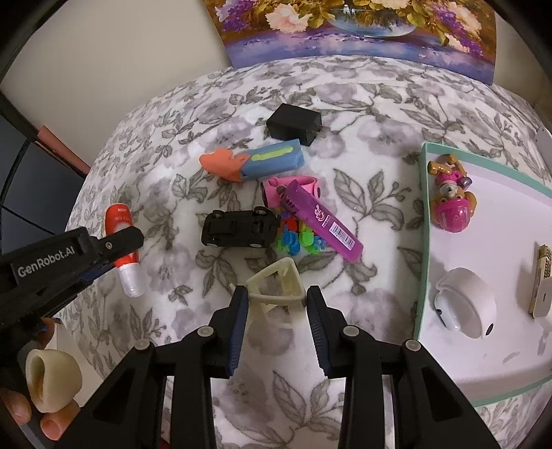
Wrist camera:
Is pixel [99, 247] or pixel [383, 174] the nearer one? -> Should be pixel [99, 247].
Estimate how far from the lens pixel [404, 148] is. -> Depth: 18.6 centimeters.
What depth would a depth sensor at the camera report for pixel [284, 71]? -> The depth is 30.1 centimeters.
